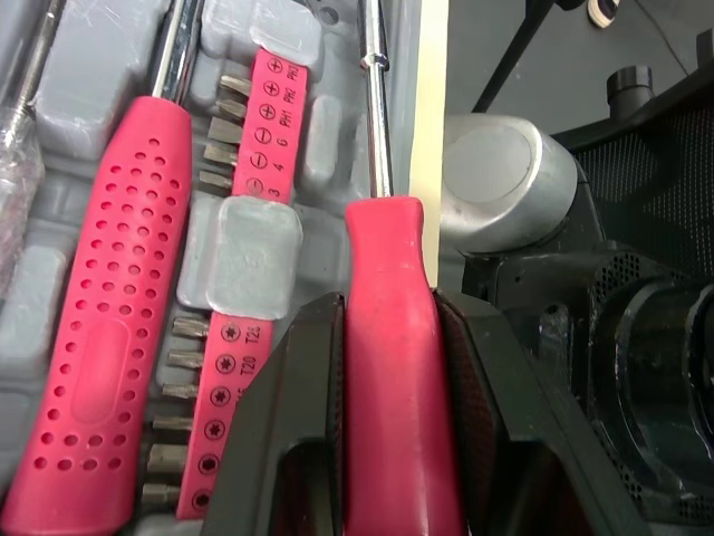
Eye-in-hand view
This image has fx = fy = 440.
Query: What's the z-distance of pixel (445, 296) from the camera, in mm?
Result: Looks like 90 mm.
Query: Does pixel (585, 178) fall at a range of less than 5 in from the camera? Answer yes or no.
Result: no
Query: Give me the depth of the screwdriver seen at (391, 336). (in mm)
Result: About 79 mm.
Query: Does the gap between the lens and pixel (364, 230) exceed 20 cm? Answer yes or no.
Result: no
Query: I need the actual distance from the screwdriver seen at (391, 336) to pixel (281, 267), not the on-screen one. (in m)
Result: It comes to 0.047 m.
